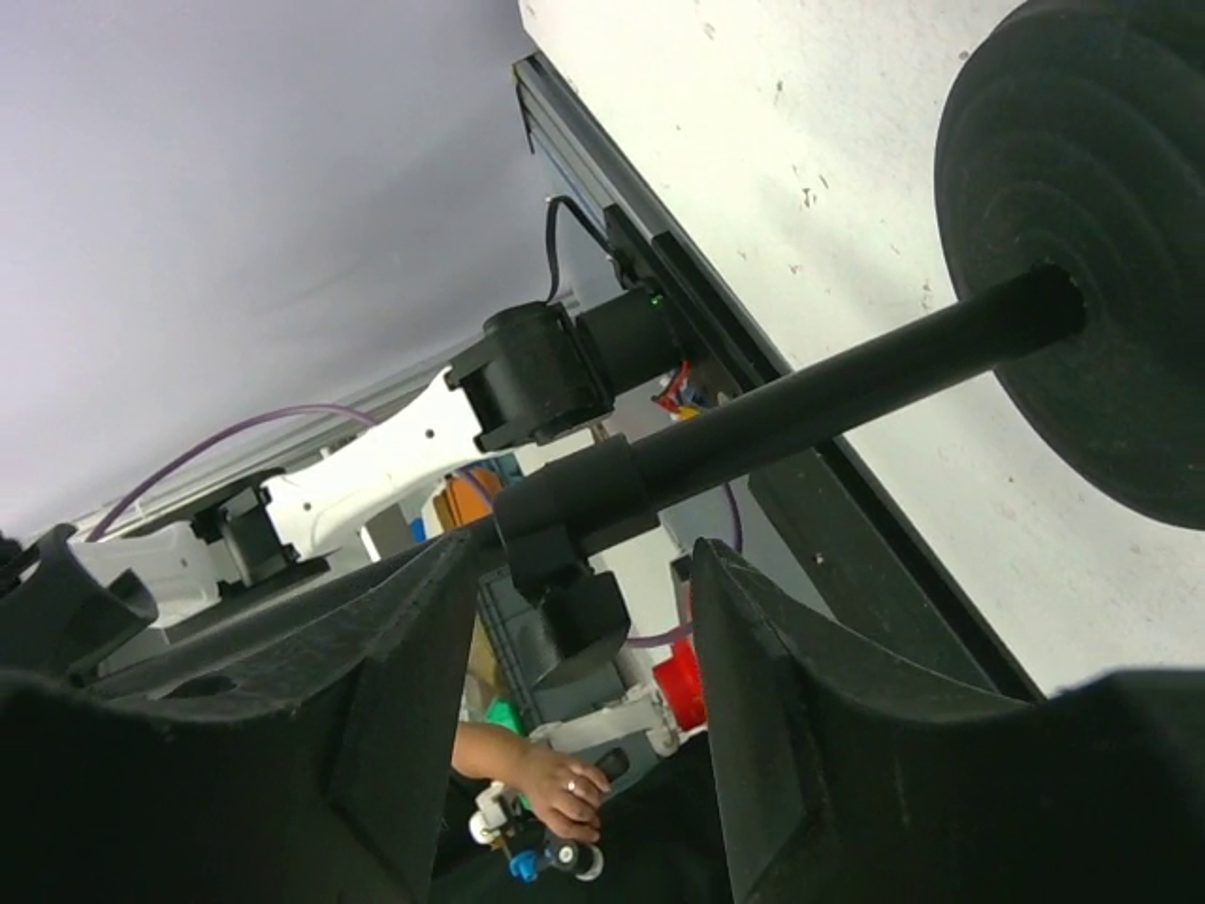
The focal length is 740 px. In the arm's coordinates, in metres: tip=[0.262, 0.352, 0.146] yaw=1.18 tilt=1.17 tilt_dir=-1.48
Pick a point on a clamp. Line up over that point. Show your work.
Clamp: at (567, 518)
Where the gripper would land: (583, 542)
Gap right in the picture ≈ -0.006 m
Gap up in the picture ≈ 0.001 m
Picture right, in the arm's axes = (cos(yaw), sin(yaw)) = (cos(1.18), sin(1.18)) = (0.381, 0.925)
Picture up, in the arm's axes = (-sin(yaw), cos(yaw)) = (-0.925, 0.381)
Move = gap right · picture right + gap up · picture up = -0.006 · (0.381, 0.925) + 0.001 · (-0.925, 0.381) = (-0.003, -0.005) m
New position = tip + move = (0.262, 0.352) + (-0.003, -0.005) = (0.259, 0.347) m
Length of the move = √((-0.003)² + (-0.005)²) = 0.006 m
Lined up to begin with (within 0.02 m)? 0.006 < 0.02, so yes
